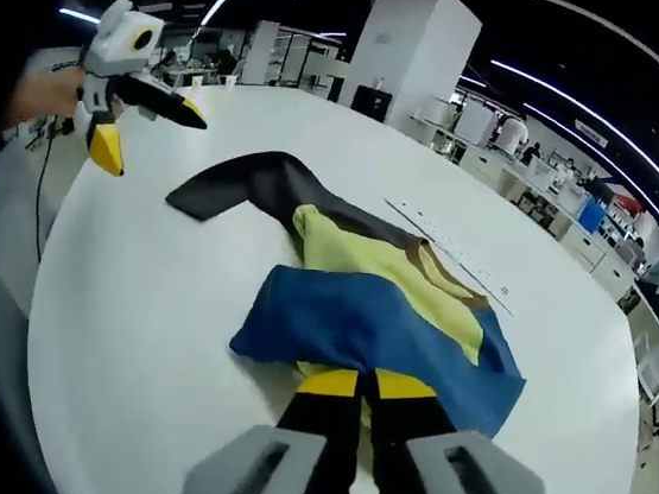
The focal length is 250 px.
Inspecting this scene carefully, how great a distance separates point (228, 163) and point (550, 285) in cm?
63.4

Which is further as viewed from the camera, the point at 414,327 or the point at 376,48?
the point at 376,48

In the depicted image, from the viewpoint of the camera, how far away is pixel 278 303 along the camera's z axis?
6.46 inches

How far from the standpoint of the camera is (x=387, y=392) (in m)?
0.084

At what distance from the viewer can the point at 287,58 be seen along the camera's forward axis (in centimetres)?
501.0

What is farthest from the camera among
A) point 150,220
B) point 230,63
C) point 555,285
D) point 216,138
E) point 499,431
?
point 230,63

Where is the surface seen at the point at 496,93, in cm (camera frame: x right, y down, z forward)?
(399.2, -393.0, 430.6)

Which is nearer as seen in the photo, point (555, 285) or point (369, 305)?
point (369, 305)

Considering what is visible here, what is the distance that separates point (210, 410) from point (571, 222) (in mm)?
2302

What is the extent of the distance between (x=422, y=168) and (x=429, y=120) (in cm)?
194.9

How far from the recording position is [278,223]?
1.012 feet

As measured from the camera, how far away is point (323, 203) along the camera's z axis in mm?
354

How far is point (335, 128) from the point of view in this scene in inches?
30.28

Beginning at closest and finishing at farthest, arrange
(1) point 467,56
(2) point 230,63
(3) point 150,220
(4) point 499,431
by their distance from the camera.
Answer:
(4) point 499,431, (3) point 150,220, (1) point 467,56, (2) point 230,63

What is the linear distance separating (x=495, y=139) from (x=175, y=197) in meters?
4.437

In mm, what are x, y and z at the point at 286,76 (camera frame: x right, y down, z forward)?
(-1248, -4379, 5321)

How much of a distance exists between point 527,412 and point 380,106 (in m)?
2.767

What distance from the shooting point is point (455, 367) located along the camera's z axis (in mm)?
156

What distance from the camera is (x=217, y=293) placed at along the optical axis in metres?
0.209

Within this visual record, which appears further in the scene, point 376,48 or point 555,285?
point 376,48

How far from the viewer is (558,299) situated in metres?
0.327

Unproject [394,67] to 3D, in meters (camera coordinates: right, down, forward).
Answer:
(0.643, -1.995, 2.165)

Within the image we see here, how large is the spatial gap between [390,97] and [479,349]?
2670 mm
